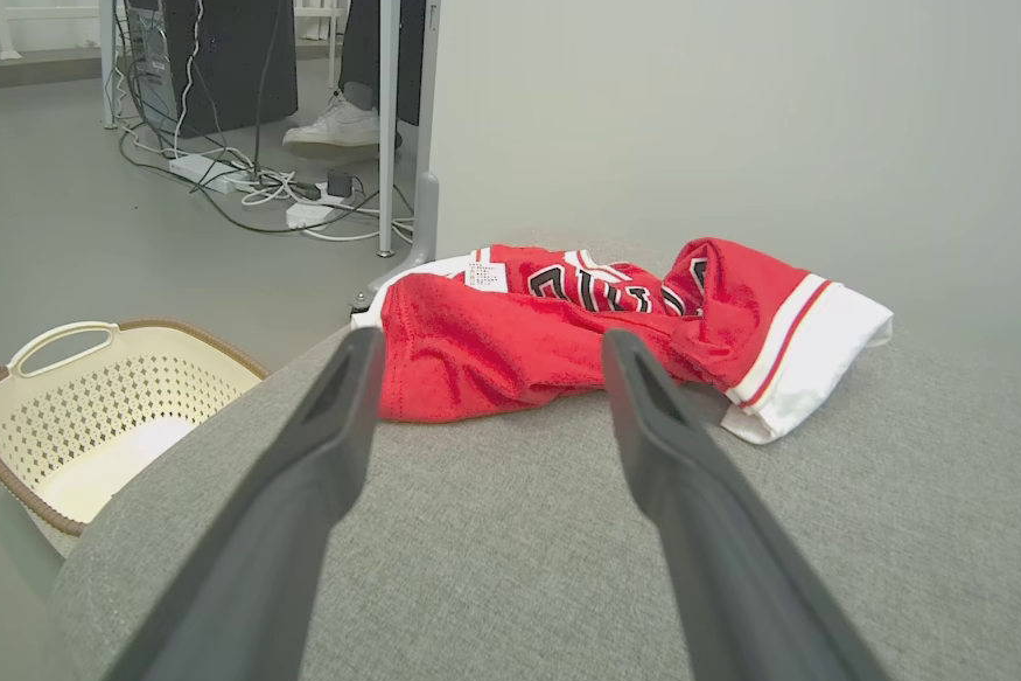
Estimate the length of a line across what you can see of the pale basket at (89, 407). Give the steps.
Actual span ≈ 26.2 cm
Edge pixels: (3, 485), (183, 323)
Span in the image = sqrt((183 - 3)^2 + (485 - 323)^2) = 242 px
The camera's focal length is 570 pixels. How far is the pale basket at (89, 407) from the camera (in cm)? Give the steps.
Distance = focal length * actual span / span in the image = 570 * 26.2 / 242 = 61.7 cm
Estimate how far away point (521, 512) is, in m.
0.252
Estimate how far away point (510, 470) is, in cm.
27.0
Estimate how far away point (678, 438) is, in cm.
7.8
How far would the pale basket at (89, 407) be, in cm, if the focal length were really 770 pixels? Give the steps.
Distance = focal length * actual span / span in the image = 770 * 26.2 / 242 = 83.4 cm
